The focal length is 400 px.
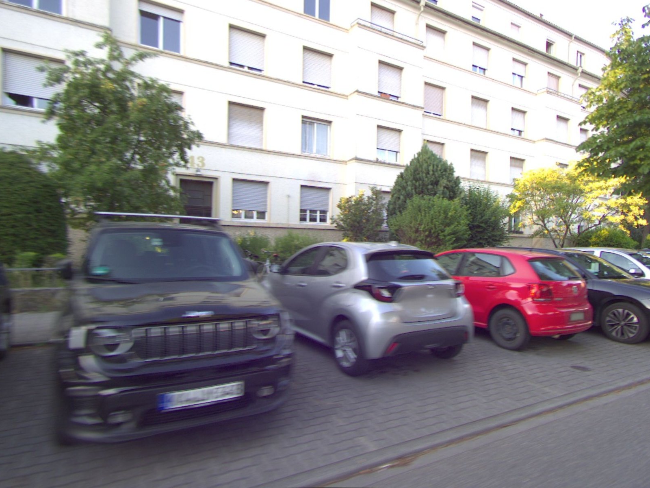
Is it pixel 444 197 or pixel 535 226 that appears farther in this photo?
pixel 535 226

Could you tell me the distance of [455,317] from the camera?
4757 mm

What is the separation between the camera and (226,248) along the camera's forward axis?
4.27 m

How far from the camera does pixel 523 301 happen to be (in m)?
5.71

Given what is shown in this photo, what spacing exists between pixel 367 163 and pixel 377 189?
122 inches

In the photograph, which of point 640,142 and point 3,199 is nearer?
point 3,199

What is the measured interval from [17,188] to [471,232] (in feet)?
47.4

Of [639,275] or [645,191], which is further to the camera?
[645,191]

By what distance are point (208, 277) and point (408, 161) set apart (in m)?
14.2

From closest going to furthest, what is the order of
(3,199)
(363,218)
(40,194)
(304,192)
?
(3,199), (40,194), (363,218), (304,192)

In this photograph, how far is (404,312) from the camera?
14.7ft

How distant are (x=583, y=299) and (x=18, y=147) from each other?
1340 centimetres

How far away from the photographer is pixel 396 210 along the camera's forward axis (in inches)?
613

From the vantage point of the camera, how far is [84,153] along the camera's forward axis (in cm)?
972

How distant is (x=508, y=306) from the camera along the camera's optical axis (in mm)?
5882

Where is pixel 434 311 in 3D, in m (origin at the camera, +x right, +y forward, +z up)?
(1.28, 4.63, -0.75)

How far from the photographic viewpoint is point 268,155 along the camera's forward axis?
17.2 metres

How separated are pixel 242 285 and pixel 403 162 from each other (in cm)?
1763

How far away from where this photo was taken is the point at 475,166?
2387 cm

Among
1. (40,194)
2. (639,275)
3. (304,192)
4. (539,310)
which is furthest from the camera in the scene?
(304,192)

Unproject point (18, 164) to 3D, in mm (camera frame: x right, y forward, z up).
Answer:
(-6560, 8717, 1645)

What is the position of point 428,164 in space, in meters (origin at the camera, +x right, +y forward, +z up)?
(4.09, 15.64, 2.99)

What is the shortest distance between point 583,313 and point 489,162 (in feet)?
66.5
